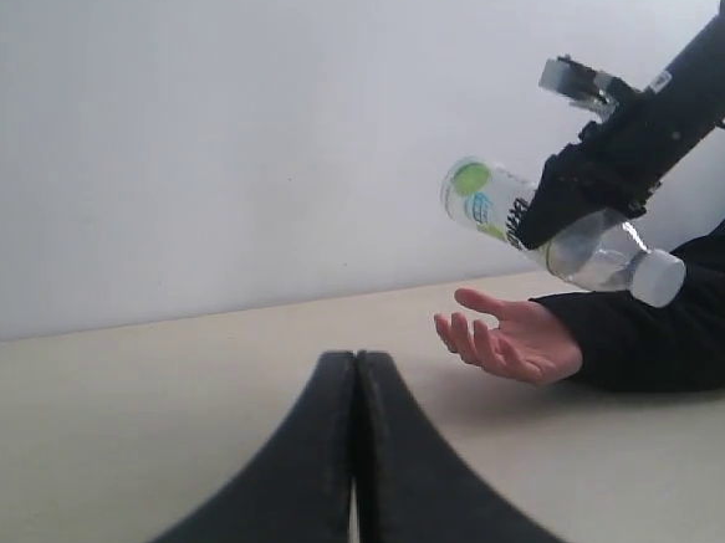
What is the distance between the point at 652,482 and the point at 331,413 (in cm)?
51.4

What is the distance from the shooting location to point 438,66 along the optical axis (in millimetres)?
753

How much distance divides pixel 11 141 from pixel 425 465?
63.1 centimetres

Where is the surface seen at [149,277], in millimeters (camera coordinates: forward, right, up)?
(699, -242, -7)

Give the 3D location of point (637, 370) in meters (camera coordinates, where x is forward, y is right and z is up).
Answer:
(0.624, 0.273, -0.098)

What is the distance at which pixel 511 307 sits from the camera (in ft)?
1.897

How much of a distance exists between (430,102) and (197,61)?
11.68 inches

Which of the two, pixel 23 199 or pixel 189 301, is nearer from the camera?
pixel 23 199

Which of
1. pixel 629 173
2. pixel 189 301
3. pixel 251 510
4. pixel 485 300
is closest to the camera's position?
pixel 251 510

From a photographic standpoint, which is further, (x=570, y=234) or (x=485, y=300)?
(x=485, y=300)

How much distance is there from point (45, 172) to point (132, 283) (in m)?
0.152

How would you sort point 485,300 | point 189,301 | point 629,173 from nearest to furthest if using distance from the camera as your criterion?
point 629,173, point 485,300, point 189,301

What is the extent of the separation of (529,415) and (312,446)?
1.810ft

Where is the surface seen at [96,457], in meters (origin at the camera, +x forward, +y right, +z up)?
(0.482, -0.205, -0.143)

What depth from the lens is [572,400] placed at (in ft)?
2.077

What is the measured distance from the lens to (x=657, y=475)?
1.746 feet

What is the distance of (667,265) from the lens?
0.439 meters

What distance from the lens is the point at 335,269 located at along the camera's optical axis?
811mm

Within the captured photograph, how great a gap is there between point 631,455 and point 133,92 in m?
0.582

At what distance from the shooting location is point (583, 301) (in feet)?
1.972

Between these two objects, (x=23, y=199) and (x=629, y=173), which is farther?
(x=23, y=199)

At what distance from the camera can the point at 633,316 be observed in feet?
2.018

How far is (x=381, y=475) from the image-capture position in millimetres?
78
